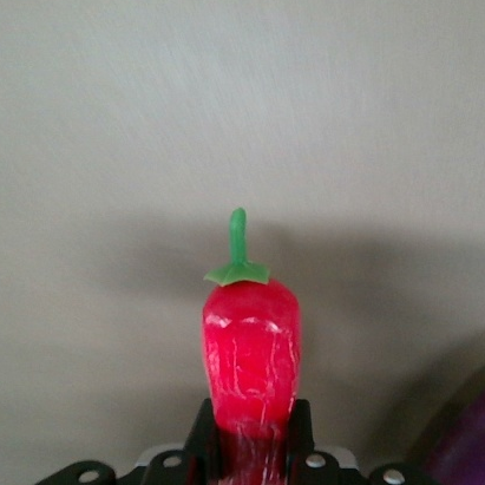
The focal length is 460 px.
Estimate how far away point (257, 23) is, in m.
0.167
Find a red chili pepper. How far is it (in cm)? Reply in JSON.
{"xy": [251, 314], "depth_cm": 13.5}
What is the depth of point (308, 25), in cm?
16.7
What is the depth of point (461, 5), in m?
0.166
